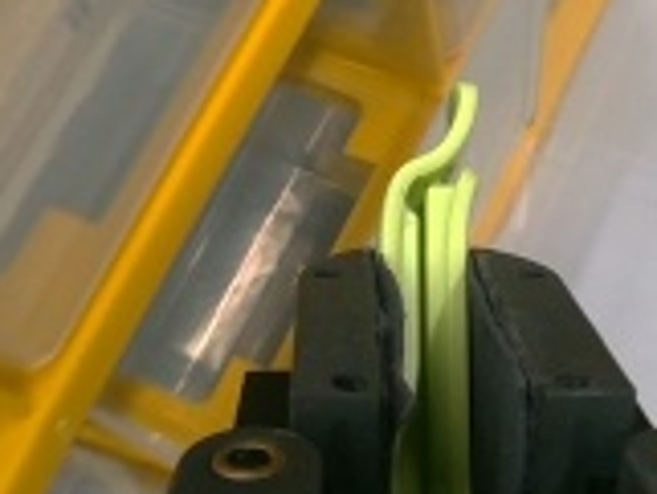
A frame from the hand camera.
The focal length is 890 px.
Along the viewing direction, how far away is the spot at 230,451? Roughly 7.5 centimeters.
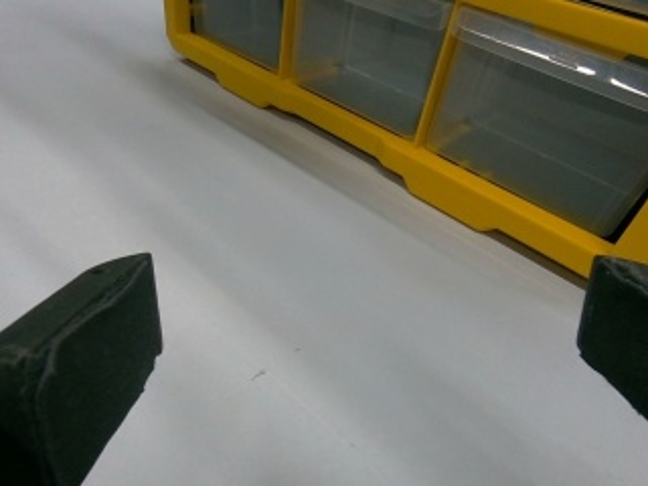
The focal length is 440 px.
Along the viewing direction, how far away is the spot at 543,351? Roughly 19.2 centimeters.
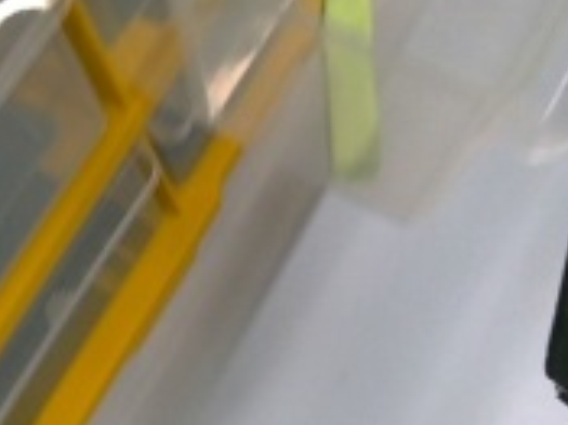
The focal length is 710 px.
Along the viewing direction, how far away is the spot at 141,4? Roughly 16.0 centimeters.
